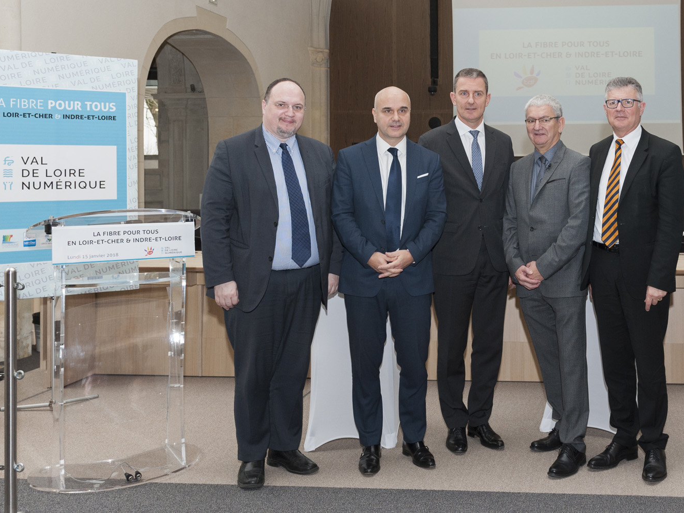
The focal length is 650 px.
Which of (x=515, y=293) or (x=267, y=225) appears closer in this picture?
(x=267, y=225)

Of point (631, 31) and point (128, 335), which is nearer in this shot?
point (128, 335)

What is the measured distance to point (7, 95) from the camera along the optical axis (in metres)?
2.91

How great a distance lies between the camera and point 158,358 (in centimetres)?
301

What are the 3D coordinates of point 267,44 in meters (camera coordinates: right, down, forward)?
(-1.05, -3.01, 9.33)

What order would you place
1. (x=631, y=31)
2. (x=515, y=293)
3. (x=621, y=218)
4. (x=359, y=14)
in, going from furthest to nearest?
(x=359, y=14) → (x=631, y=31) → (x=515, y=293) → (x=621, y=218)

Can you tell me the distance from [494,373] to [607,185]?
1071 mm

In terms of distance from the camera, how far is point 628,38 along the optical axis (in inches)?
369

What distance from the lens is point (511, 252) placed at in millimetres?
3096

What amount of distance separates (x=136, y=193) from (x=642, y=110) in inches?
93.9

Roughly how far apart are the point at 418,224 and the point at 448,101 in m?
9.08

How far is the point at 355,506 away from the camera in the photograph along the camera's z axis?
2.63 metres

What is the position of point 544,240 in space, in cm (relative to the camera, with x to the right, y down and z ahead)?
(94, -7, 300)

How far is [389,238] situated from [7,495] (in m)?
1.82

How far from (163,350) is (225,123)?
6925 mm

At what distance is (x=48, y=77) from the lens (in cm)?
297

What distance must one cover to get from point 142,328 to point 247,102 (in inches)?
270

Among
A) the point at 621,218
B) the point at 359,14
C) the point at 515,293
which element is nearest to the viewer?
the point at 621,218

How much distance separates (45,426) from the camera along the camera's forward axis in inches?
146

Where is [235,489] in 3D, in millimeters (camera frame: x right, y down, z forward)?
(-461, 1005, 2832)

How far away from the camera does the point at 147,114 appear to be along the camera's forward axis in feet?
45.8

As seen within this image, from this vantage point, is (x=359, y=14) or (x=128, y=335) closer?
(x=128, y=335)

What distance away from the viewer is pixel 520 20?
947 cm
